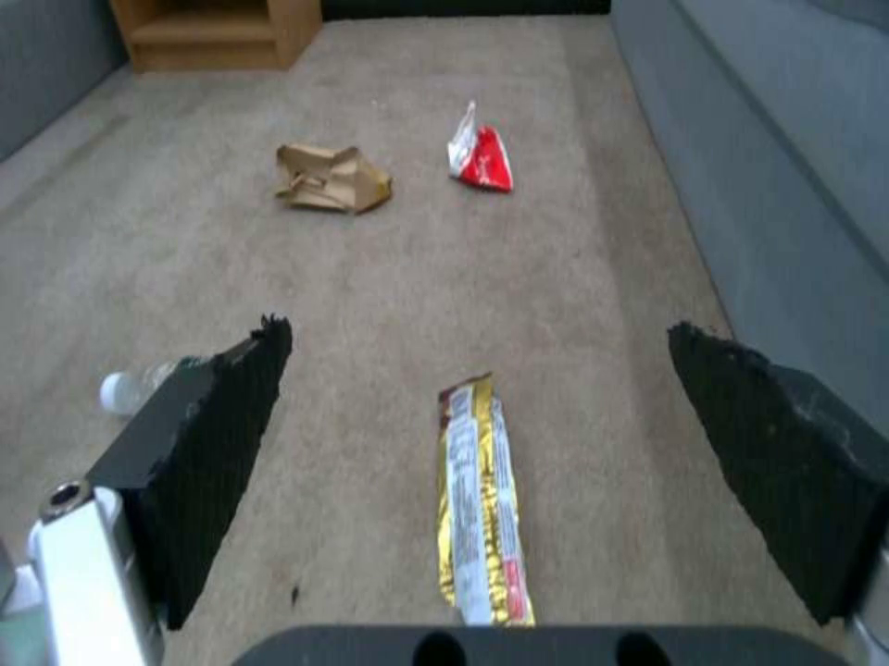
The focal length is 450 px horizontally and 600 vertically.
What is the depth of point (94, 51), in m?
1.069
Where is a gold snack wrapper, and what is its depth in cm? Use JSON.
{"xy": [482, 503], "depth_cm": 37.9}
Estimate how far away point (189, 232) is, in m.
0.696
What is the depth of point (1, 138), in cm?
86.1
